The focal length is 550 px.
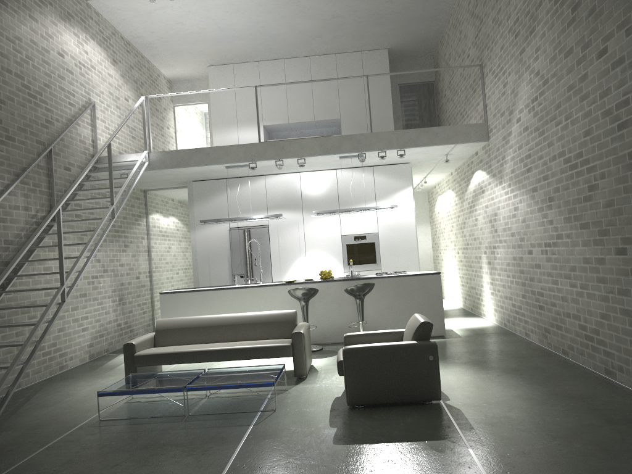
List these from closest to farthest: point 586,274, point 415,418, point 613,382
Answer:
point 415,418 → point 613,382 → point 586,274

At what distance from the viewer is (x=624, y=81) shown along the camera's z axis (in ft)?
14.7

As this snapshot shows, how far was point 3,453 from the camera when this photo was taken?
14.1 feet

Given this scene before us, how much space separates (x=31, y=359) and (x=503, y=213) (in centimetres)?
654

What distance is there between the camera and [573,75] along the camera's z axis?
5.44 m

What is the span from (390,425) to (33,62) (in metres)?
6.77

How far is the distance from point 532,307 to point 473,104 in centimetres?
407

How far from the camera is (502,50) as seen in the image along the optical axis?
7.72 meters

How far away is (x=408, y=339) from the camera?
5088 mm

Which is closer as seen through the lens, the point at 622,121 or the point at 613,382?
the point at 622,121

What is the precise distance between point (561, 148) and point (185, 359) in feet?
15.5

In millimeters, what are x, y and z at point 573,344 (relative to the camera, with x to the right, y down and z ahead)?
(2807, 1176, 5977)

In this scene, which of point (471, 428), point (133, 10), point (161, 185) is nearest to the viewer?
point (471, 428)

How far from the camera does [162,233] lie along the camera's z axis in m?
11.3

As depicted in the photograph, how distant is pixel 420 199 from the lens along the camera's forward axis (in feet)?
52.3

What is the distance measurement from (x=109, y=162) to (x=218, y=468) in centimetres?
528

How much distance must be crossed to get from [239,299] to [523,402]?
4928 mm

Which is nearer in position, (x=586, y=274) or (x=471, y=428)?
(x=471, y=428)

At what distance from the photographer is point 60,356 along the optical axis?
7.66 m

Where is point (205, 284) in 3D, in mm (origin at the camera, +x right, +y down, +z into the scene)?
(-2117, 919, 10516)

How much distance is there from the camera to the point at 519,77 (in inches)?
278

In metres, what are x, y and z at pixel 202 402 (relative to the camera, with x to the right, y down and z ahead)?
(-1.13, 1.64, 5.42)

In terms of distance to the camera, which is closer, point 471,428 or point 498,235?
point 471,428
